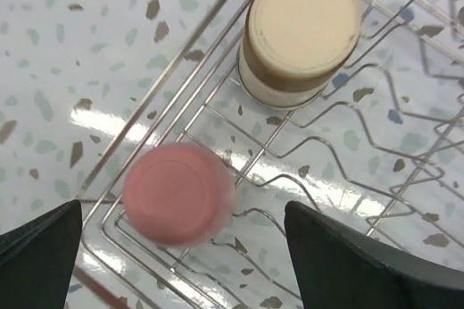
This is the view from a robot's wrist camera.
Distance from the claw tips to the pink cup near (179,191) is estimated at 3.8 centimeters.
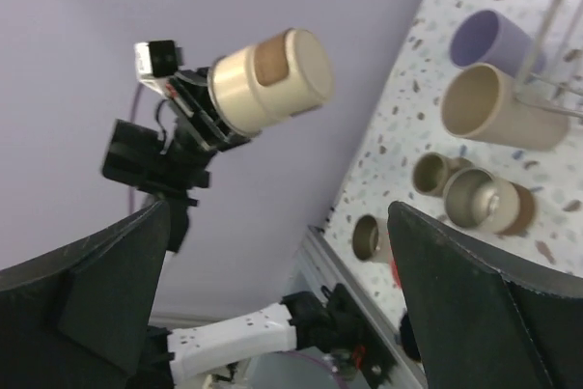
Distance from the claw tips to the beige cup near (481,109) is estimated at 40.2 centimeters.
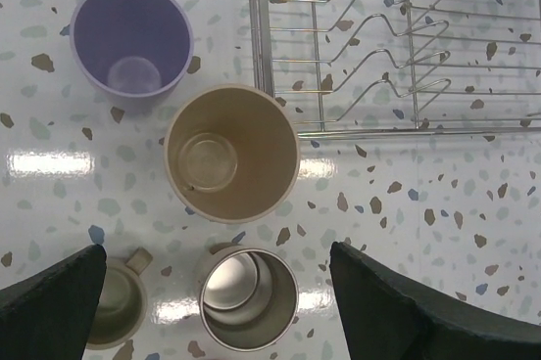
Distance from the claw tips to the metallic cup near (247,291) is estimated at 23.4 centimeters.
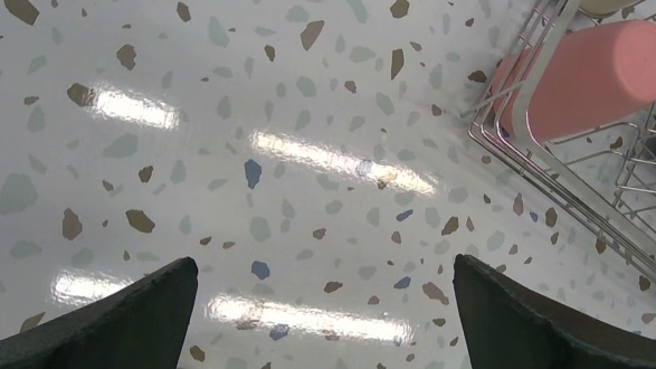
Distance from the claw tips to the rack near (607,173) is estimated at 39.7 centimeters.
